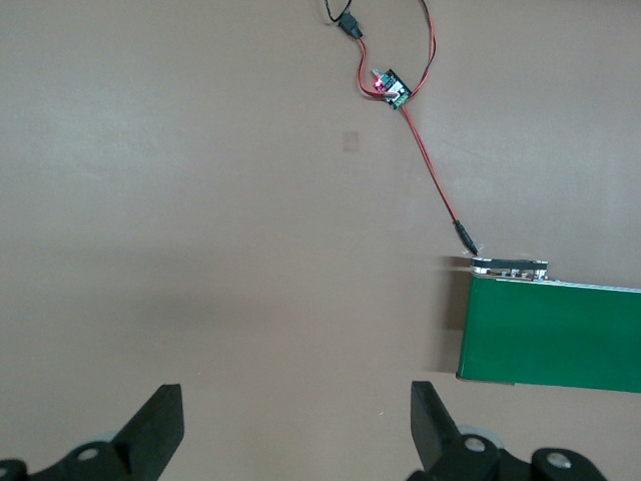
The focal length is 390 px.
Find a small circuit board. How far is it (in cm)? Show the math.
Location: (388, 82)
Endpoints: (374, 69), (404, 102)
Span in the image = sqrt((404 - 374)^2 + (102 - 69)^2) = 45 px
Real span ≈ 6.6 cm
Distance = focal length * real span / span in the image = 390 * 6.6 / 45 = 57.2 cm
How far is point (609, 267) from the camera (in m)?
0.603
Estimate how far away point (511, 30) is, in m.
0.559
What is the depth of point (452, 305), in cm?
61.2
